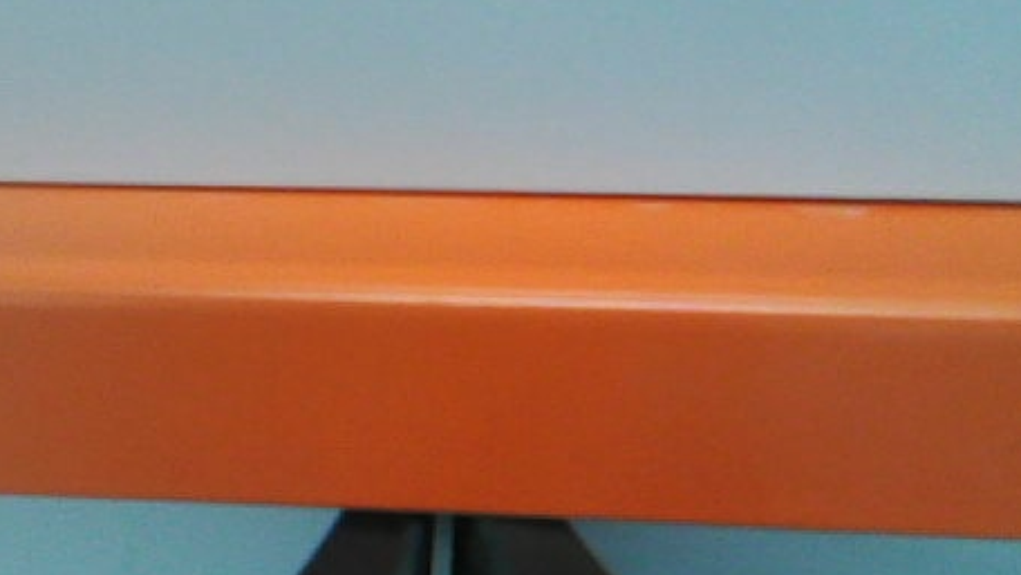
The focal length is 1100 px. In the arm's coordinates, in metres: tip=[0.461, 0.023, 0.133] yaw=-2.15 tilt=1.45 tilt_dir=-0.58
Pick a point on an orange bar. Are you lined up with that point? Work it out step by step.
Orange bar: pixel (444, 390)
Going straight down, the gripper lands at: (454, 518)
Offset right in the image ≈ -0.001 m
Offset up in the image ≈ -0.019 m (measured parallel to the ground, though from here the point appears above the landing spot)
Image right, in the arm's axes = (cos(yaw), sin(yaw)) = (cos(-2.15), sin(-2.15)) = (-0.547, -0.837)
Image up, in the arm's axes = (-sin(yaw), cos(yaw)) = (0.837, -0.547)
Move = offset right × image right + offset up × image up = -0.001 × (-0.547, -0.837) + (-0.019) × (0.837, -0.547) = (-0.015, 0.011) m
Target = tip + move = (0.461, 0.023) + (-0.015, 0.011) = (0.446, 0.034) m
Distance to move = √((-0.015)² + 0.011²) = 0.019 m
Lined up (within 0.02 m)? 0.019 < 0.02, so yes
